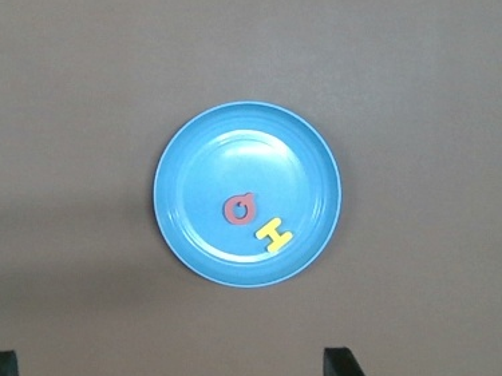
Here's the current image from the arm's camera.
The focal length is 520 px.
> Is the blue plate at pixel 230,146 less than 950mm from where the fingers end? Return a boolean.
True
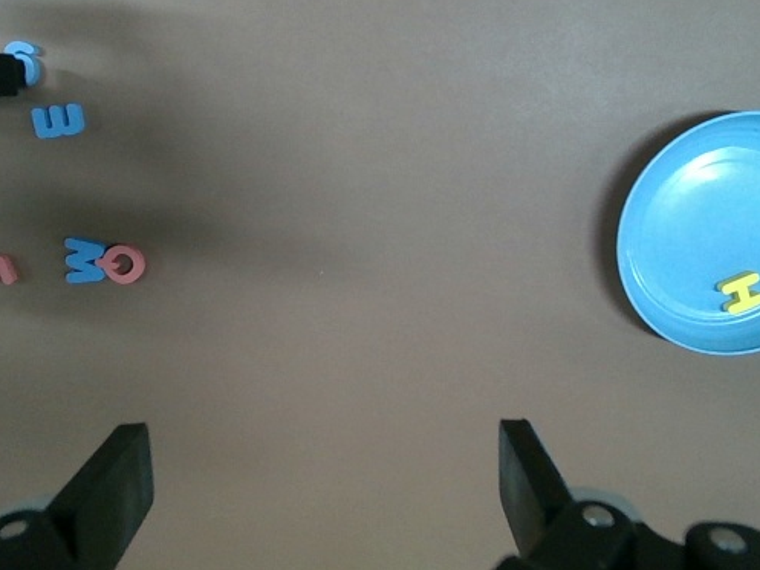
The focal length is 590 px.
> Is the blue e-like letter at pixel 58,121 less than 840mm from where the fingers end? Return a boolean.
True
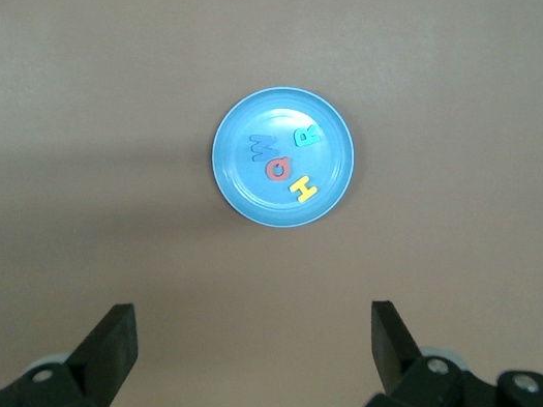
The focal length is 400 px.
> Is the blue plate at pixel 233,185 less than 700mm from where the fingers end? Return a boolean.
True
